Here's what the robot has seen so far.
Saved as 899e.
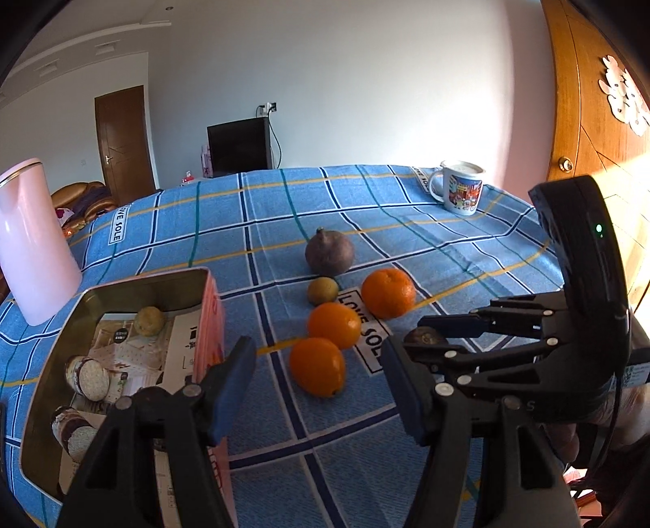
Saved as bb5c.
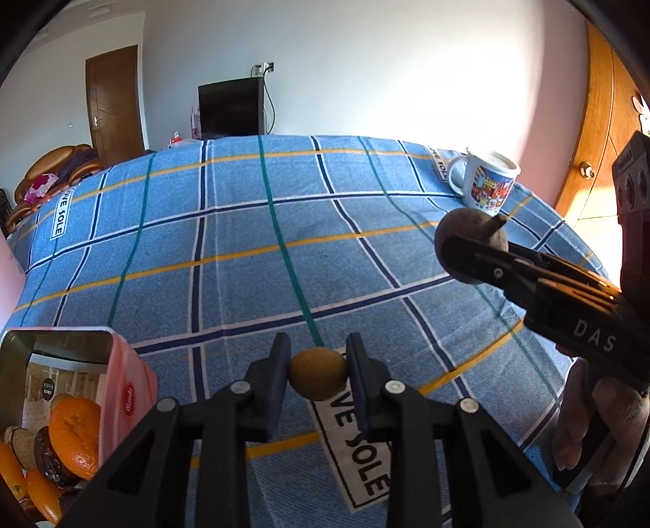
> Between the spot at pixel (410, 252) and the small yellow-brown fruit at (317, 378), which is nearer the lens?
The small yellow-brown fruit at (317, 378)
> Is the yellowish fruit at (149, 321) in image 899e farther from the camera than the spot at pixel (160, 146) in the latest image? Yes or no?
No
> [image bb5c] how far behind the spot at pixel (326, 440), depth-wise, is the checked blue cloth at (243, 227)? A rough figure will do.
Around 129 millimeters
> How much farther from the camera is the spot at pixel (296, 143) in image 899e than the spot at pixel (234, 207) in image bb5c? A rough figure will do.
1215 millimeters
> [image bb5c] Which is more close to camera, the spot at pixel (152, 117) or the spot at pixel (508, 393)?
The spot at pixel (508, 393)
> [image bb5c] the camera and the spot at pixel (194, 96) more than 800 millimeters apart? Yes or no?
Yes
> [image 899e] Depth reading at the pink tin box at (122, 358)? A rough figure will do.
Around 159 millimeters
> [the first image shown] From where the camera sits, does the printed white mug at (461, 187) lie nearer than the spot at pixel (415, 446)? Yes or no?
No
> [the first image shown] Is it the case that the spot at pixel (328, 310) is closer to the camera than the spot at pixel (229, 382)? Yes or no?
No
